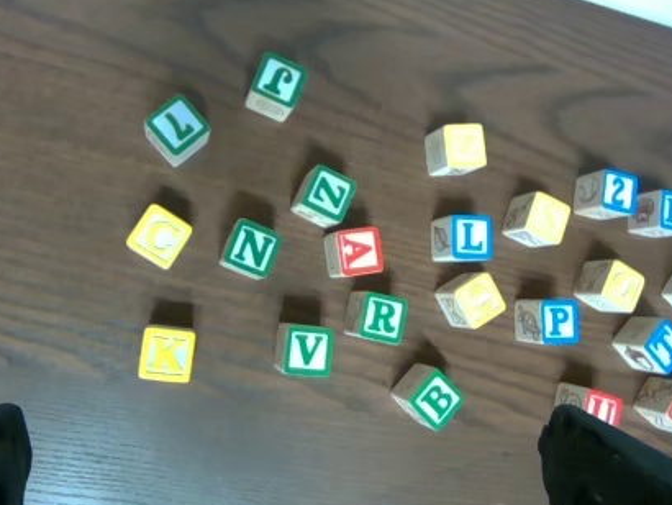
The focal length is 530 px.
Tell me whether the jaws would still fall short of the light-wood cube seen at (610, 282) once pushed 0.1 m along their axis.
(A) No
(B) Yes
(B)
Tell me whether the jaws would still fall short of the yellow-faced cube seen at (158, 238) once pushed 0.1 m along their axis.
(A) No
(B) Yes
(B)
Which way, and how far, should the hand shift sideways to be centered on the yellow-faced cube seen at (158, 238)?
(A) 0.073 m to the right
(B) 0.073 m to the left
(B)
